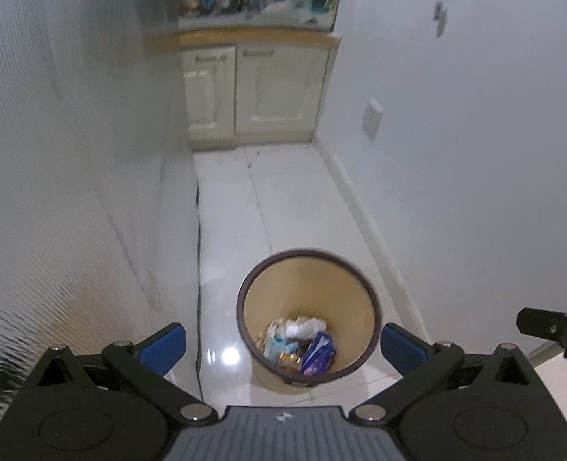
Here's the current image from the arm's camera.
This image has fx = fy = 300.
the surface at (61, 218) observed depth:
5.3 inches.
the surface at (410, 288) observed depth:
28.1 inches.
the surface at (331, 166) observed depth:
43.7 inches.
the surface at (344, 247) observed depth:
35.1 inches.
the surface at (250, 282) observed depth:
18.9 inches.
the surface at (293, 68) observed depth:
38.2 inches.
